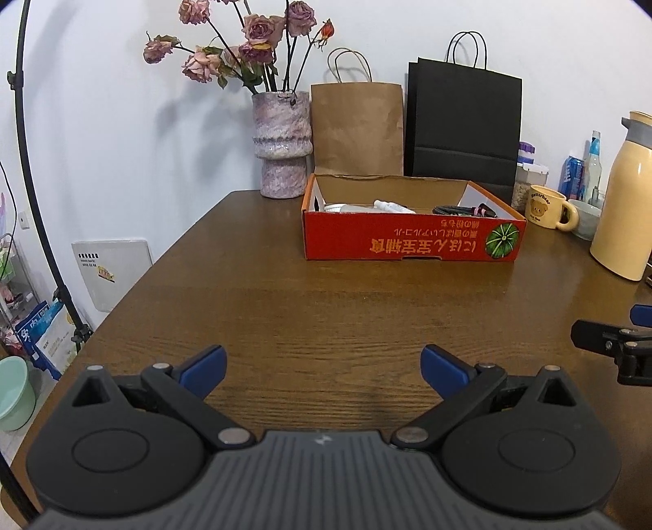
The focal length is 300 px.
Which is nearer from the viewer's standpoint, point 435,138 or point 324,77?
point 435,138

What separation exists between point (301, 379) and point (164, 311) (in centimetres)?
19.1

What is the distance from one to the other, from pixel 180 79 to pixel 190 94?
0.187ft

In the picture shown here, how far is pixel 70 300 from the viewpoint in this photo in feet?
1.993

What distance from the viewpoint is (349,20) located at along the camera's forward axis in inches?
21.27

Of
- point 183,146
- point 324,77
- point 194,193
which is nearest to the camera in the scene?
point 324,77

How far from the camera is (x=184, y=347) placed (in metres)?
0.273

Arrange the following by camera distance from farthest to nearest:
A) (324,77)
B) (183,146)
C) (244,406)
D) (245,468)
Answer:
(183,146) → (324,77) → (244,406) → (245,468)

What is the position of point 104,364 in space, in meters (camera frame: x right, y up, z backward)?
(-0.225, -0.095, -0.241)

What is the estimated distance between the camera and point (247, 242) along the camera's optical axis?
0.474 meters

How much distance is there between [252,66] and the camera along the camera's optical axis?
0.512m

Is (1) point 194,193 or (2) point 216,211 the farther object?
(1) point 194,193

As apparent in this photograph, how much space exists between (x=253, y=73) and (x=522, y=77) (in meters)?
0.683

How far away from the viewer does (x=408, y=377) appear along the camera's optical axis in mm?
243

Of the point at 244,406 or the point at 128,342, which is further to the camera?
the point at 128,342

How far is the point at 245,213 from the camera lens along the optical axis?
0.596 metres

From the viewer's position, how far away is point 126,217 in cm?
85.2

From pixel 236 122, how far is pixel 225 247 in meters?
0.424

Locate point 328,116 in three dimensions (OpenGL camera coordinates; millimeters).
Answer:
(10, 354, -632)

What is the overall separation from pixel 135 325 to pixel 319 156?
546 mm

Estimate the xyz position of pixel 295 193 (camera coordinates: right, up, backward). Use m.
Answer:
(-0.065, 0.180, -0.677)

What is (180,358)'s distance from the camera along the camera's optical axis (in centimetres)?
26.0

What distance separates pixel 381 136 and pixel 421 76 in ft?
0.555
